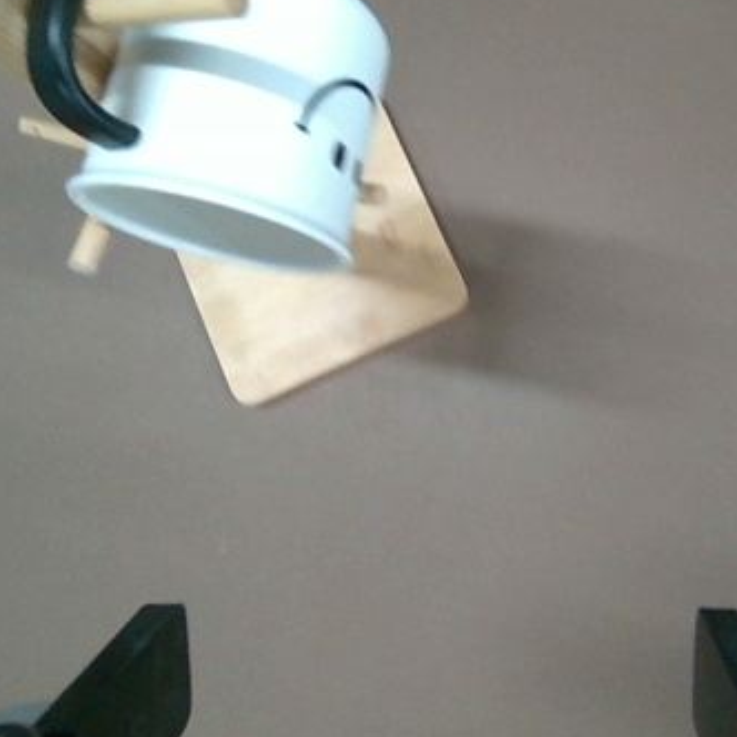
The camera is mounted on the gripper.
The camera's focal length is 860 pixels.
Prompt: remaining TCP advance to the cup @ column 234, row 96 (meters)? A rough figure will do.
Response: Along where the gripper points, the separation between its tips and the cup @ column 234, row 96 is 0.10 meters.

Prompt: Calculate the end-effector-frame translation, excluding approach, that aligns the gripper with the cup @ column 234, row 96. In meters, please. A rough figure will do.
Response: Centering the claw on the cup @ column 234, row 96 means moving it 0.07 meters to the left and 0.12 meters up.

